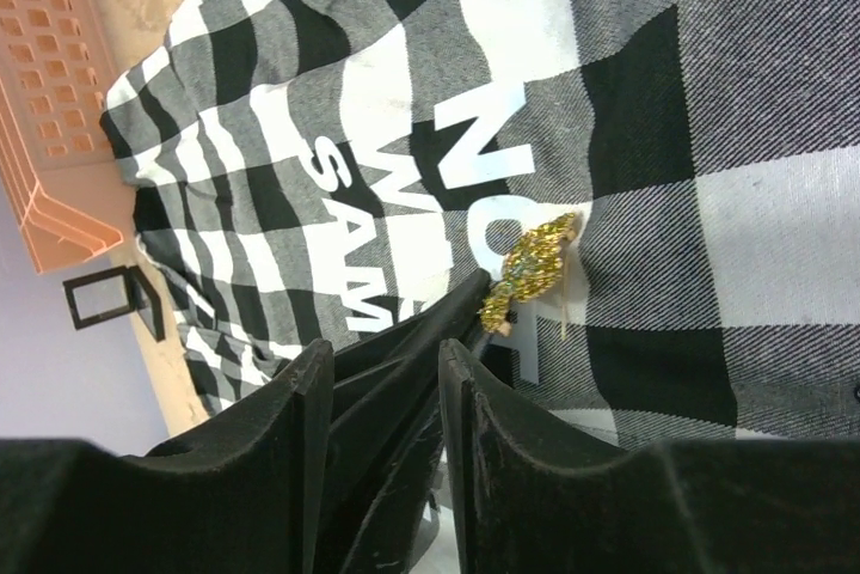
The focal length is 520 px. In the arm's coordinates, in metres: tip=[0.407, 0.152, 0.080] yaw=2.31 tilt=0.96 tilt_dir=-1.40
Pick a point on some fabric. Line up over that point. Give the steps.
Fabric: pixel (781, 238)
Spot straight below the gripper: (483, 307)
Error right in the image ≈ 0.070 m
Error up in the image ≈ 0.038 m
Image right, in the arm's axes = (cos(yaw), sin(yaw)) = (cos(2.31), sin(2.31)) = (-0.674, 0.739)
Image up, in the arm's axes = (-sin(yaw), cos(yaw)) = (-0.739, -0.674)
Move = error right × image right + error up × image up = 0.070 × (-0.674, 0.739) + 0.038 × (-0.739, -0.674) = (-0.075, 0.026) m
Goal = tip + move = (0.407, 0.152) + (-0.075, 0.026) = (0.332, 0.178) m
Distance to move = √((-0.075)² + 0.026²) = 0.079 m
Already lined up (within 0.02 m)? 0.079 ≥ 0.02, so no
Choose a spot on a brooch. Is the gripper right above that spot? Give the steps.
Brooch: pixel (529, 266)
Spot straight below the gripper: (483, 307)
Error right in the image ≈ 0.011 m
Error up in the image ≈ 0.016 m
Image right, in the arm's axes = (cos(yaw), sin(yaw)) = (cos(2.31), sin(2.31)) = (-0.674, 0.739)
Image up, in the arm's axes = (-sin(yaw), cos(yaw)) = (-0.739, -0.674)
Move = error right × image right + error up × image up = 0.011 × (-0.674, 0.739) + 0.016 × (-0.739, -0.674) = (-0.019, -0.003) m
Goal = tip + move = (0.407, 0.152) + (-0.019, -0.003) = (0.388, 0.149) m
Distance to move = √((-0.019)² + (-0.003)²) = 0.019 m
Lined up (within 0.02 m)? 0.019 < 0.02, so yes
